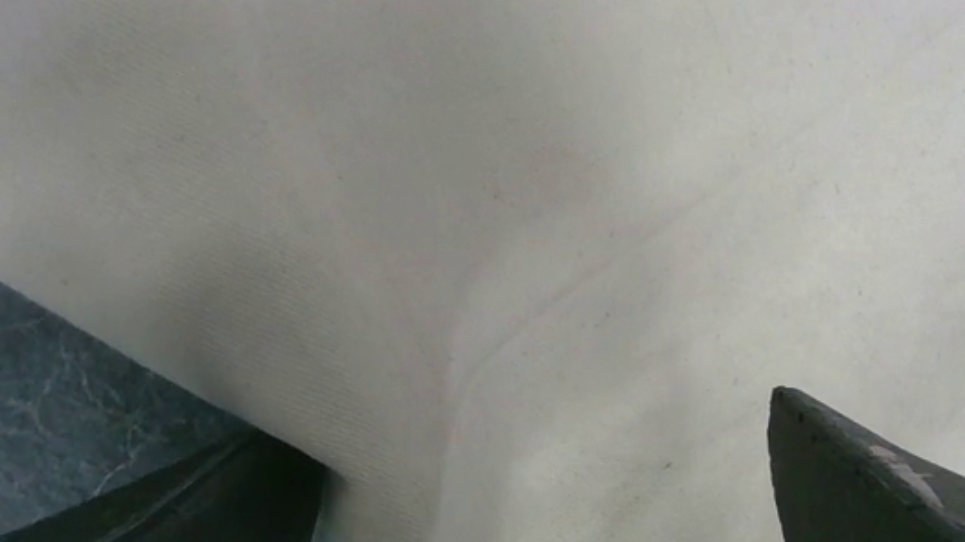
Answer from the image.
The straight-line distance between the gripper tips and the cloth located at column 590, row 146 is 5.6 centimeters.
